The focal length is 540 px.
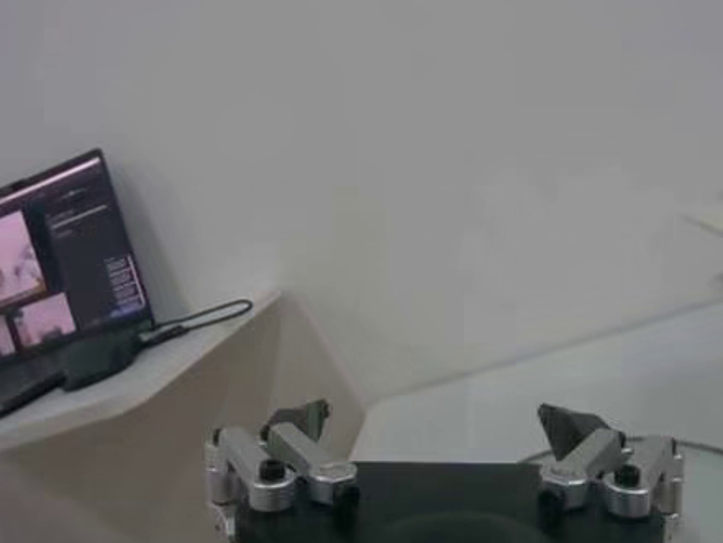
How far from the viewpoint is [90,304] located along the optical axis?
0.825m

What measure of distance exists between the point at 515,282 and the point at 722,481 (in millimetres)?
371

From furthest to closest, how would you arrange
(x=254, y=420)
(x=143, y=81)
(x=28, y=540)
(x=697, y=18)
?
(x=28, y=540)
(x=254, y=420)
(x=143, y=81)
(x=697, y=18)

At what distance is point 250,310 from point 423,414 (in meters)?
0.254

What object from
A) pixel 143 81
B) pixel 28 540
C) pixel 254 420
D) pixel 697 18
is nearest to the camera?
pixel 697 18

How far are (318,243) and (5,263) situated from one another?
0.483m

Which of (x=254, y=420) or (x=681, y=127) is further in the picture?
(x=254, y=420)

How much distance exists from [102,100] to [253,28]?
0.819 feet

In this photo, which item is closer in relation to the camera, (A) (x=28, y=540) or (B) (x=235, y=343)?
(B) (x=235, y=343)

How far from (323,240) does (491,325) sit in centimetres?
26.2

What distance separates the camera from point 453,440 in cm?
59.7

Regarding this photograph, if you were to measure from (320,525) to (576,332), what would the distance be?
63.5cm

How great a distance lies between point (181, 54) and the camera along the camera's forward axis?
2.507 ft

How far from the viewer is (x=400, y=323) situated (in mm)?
764

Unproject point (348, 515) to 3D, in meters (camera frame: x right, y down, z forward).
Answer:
(-0.003, 0.069, 0.151)

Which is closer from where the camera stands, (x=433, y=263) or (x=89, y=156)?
(x=433, y=263)

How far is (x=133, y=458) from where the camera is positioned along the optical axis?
907mm

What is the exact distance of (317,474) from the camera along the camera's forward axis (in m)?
0.162

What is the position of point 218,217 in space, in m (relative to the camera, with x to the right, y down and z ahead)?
(-0.202, -0.077, 0.798)

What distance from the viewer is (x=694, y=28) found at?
0.603 meters

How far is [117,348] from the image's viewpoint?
1.906 ft

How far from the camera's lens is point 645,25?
61.6 cm

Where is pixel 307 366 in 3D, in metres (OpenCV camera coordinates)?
(-0.078, 0.141, 0.810)
